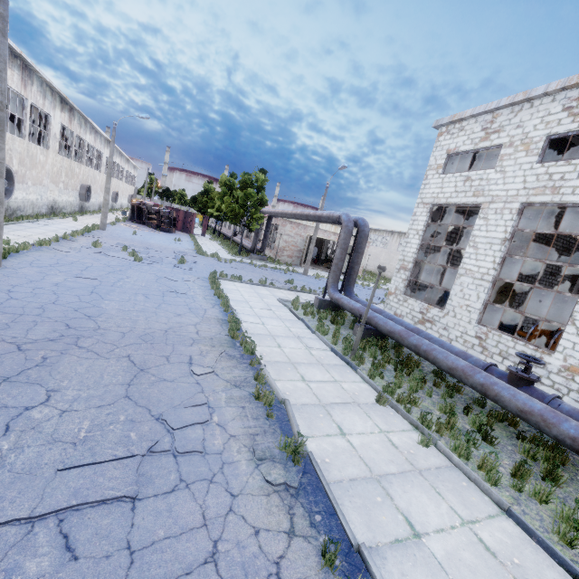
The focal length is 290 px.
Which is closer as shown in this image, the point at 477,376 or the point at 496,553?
the point at 496,553

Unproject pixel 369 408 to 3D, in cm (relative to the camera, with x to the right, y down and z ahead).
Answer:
(196, 291, 709)

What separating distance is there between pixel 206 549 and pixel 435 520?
3.39 meters

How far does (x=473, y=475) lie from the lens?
5.41 meters

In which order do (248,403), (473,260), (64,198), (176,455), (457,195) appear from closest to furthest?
(176,455), (248,403), (473,260), (457,195), (64,198)

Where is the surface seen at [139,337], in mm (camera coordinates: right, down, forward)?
(-4020, 1300, 7773)

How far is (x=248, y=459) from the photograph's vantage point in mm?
4672

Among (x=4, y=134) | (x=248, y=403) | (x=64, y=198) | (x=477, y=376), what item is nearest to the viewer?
(x=248, y=403)

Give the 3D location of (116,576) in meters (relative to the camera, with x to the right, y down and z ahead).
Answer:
(-1.71, 2.84, 2.86)

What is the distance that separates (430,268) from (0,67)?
67.2 ft

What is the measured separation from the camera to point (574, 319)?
948cm

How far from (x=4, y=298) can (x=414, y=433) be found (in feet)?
37.3

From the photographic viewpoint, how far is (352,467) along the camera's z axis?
504cm

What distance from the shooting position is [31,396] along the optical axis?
485 cm

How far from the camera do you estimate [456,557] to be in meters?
3.89

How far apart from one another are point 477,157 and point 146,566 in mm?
21346

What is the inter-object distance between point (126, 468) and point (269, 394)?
2881 millimetres

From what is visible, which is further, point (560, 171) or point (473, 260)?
point (473, 260)

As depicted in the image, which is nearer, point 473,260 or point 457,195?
point 473,260

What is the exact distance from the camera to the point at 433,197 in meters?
15.4

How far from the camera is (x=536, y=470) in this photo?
246 inches

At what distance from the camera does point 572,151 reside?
50.8 feet

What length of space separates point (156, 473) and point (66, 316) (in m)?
6.10
